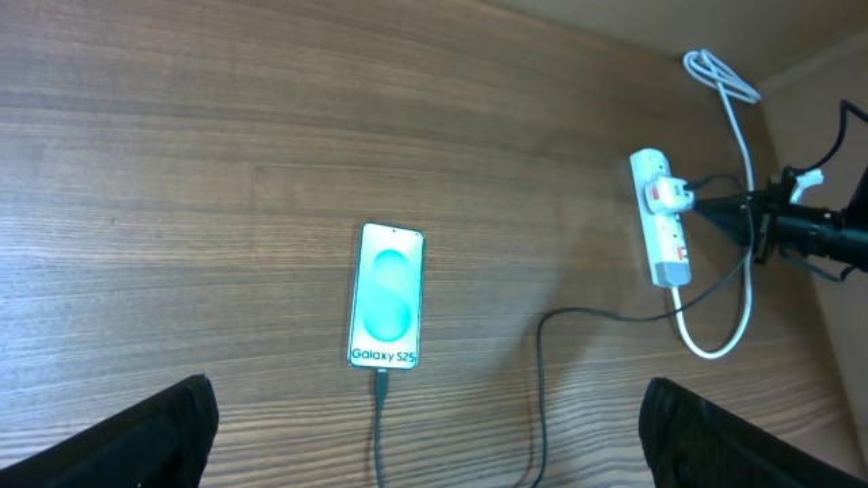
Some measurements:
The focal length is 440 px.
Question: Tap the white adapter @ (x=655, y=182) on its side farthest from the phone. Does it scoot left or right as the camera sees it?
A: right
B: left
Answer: B

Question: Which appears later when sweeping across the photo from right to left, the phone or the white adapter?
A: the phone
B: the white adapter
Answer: A

